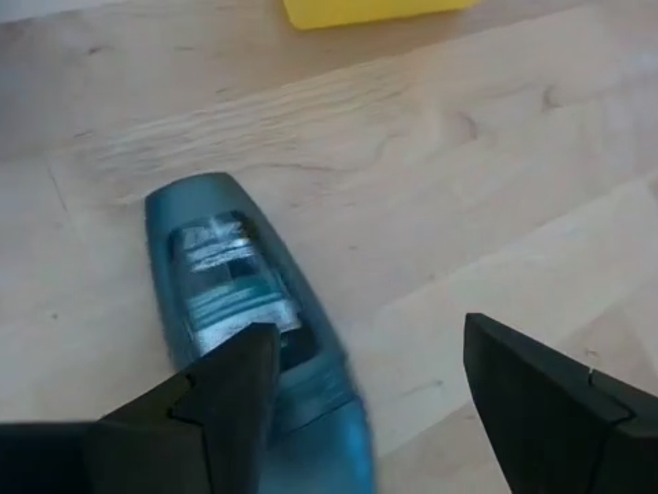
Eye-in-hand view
sensor-to-point at (226, 239) distance = 129 millimeters
sensor-to-point at (529, 313) distance = 184 millimeters
sensor-to-dark teal bottle at (237, 295) distance = 121 millimeters
